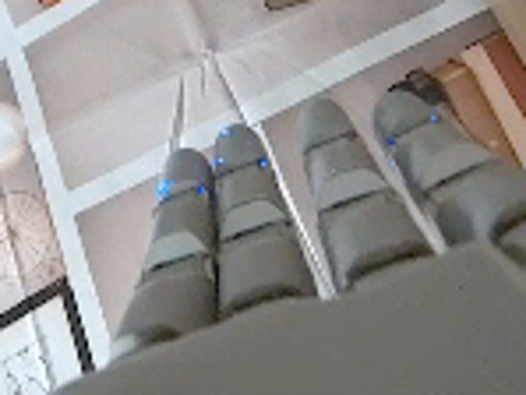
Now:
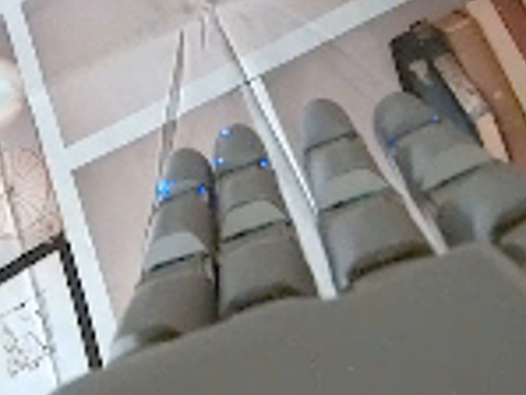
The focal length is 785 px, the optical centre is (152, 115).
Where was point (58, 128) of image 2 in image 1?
[60, 173]
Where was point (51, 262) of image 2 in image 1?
[53, 308]
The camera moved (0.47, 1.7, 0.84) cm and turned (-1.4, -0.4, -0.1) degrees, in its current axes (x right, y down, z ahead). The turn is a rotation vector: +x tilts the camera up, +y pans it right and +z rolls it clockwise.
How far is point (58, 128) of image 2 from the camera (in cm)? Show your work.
In image 1: (60, 173)
Lens distortion: small, but non-square pixels can throw off triangulation
Depth by eye ≈ 61.3 cm
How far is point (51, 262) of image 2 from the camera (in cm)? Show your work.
In image 1: (53, 308)
Lens distortion: small, but non-square pixels can throw off triangulation
Depth by eye ≈ 58.0 cm
